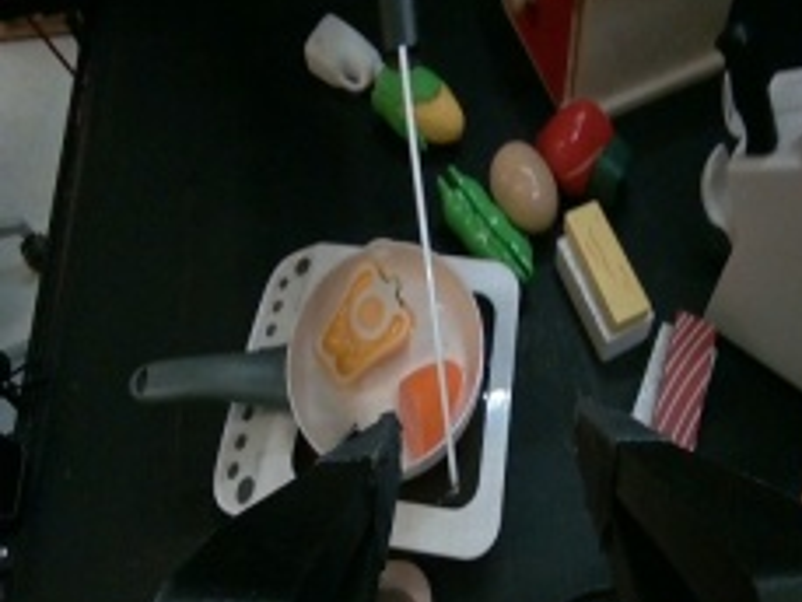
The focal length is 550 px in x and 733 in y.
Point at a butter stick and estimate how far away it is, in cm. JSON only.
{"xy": [621, 299], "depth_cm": 36.7}
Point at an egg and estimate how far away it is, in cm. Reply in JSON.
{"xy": [520, 183], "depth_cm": 41.7}
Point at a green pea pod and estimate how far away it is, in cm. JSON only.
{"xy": [471, 215], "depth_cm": 42.3}
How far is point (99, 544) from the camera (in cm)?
35.8
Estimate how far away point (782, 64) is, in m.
0.506
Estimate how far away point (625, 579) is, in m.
0.116
